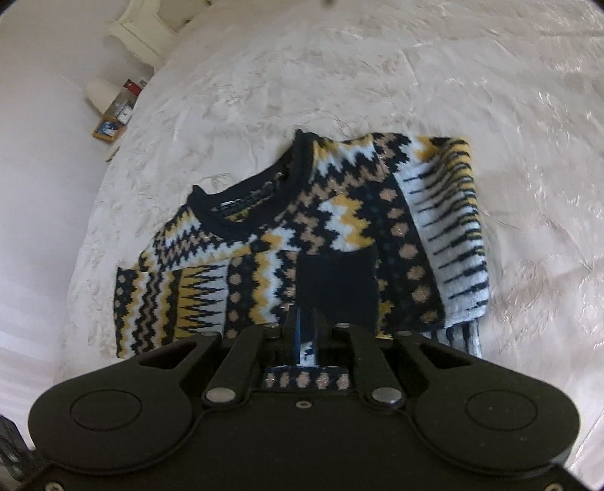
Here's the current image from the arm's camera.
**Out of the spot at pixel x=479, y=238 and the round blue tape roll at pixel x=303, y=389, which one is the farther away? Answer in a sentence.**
This photo doesn't show any round blue tape roll.

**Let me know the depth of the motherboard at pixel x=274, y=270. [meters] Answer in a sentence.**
The camera can't see the motherboard from here.

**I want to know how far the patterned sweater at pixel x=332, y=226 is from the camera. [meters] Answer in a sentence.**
The distance from the camera to the patterned sweater at pixel x=332, y=226 is 0.228 metres.

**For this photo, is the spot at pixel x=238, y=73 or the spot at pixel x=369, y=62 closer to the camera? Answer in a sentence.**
In the depth comparison of the spot at pixel x=238, y=73 and the spot at pixel x=369, y=62, the closer one is the spot at pixel x=369, y=62.

